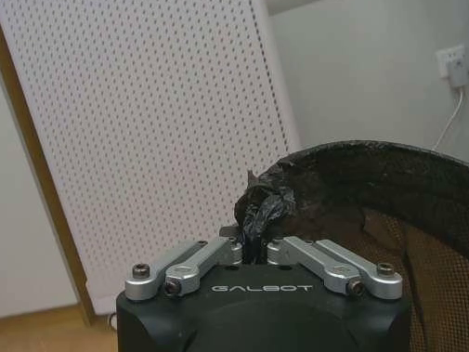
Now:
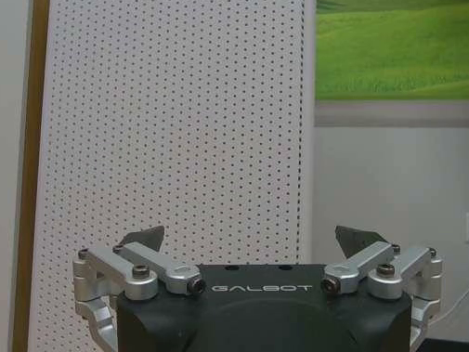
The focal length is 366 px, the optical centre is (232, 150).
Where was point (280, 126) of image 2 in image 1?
[232, 11]
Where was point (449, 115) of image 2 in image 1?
out of view
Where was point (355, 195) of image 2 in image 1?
[331, 67]
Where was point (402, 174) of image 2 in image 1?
[370, 33]
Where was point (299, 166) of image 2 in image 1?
[260, 42]
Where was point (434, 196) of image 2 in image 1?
[403, 45]
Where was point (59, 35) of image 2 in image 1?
out of view
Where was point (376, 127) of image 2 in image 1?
out of view
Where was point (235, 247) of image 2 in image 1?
[226, 131]
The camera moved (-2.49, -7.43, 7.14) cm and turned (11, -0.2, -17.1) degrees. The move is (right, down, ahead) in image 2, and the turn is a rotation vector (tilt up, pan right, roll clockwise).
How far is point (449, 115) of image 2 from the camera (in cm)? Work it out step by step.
In image 1: out of view, so can't triangulate
Estimated depth ≈ 110.1 cm
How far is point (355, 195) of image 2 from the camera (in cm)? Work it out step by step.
In image 1: (331, 67)
Lens distortion: small
With the camera's turn undone = (331, 67) rotated by (-11, 0.2, 17.1) degrees = (340, 170)
Disparity in y = 170 - 195 = -25 px
Pixels from centre = 170 - 150 = 20 px
Depth = (focal length · move down - pixels from centre · move ahead) / disparity = (366 · (-7.43) - 20 · 7.14) / (-25) = (-2719.38 - 142.8) / (-25) = -2862.18 / (-25) = 114.5 cm
